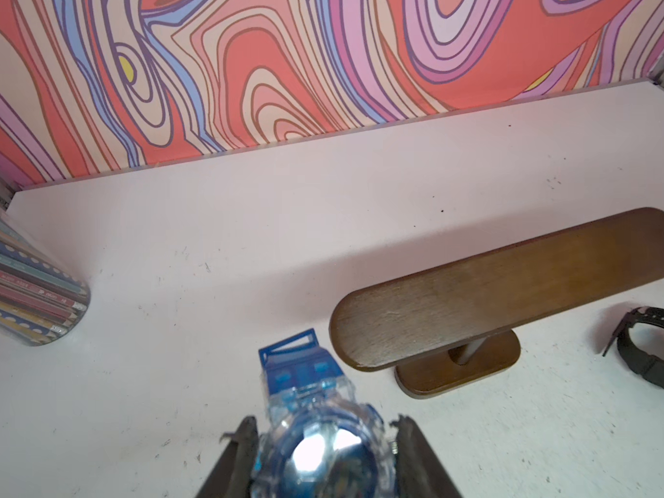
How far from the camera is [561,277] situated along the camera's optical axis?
211 mm

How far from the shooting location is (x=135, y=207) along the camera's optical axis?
0.476 meters

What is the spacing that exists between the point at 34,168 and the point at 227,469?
2.183 feet

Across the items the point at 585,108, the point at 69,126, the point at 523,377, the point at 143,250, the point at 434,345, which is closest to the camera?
the point at 434,345

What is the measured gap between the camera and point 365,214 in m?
0.455

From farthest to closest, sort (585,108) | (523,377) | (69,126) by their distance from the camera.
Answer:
(585,108), (69,126), (523,377)

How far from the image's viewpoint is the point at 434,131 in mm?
556

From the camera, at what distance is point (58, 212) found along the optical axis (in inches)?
18.70

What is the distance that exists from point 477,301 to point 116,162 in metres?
0.590

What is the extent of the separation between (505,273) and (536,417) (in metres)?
0.179

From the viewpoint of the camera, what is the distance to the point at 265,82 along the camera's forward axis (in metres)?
0.508

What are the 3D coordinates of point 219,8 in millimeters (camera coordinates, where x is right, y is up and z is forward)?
(-150, 298, 430)

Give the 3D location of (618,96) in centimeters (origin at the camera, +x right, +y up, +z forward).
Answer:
(50.9, 25.5, 59.8)

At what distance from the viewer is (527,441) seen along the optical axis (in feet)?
0.959

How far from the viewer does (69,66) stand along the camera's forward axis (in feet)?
1.416

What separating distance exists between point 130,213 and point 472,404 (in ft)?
1.620

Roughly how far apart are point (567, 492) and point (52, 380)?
495 mm

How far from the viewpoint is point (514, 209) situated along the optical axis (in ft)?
1.481

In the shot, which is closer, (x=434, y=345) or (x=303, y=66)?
(x=434, y=345)

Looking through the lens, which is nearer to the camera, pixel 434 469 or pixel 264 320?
pixel 434 469

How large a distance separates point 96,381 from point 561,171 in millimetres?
648

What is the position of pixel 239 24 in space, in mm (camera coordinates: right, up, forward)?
(-129, 291, 448)
